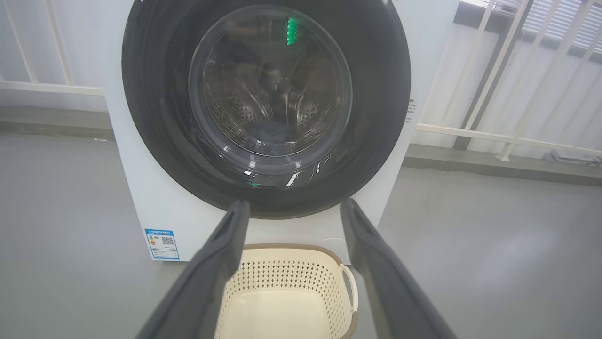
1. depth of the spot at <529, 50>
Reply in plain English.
The distance from the camera to the spot at <529, 50> is 1192 millimeters.
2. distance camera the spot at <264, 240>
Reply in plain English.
The spot at <264, 240> has a depth from the camera of 566 millimeters.
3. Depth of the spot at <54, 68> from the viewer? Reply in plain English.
The spot at <54, 68> lies at roughly 1023 millimeters from the camera.
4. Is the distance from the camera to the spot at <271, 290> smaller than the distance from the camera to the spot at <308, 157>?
no
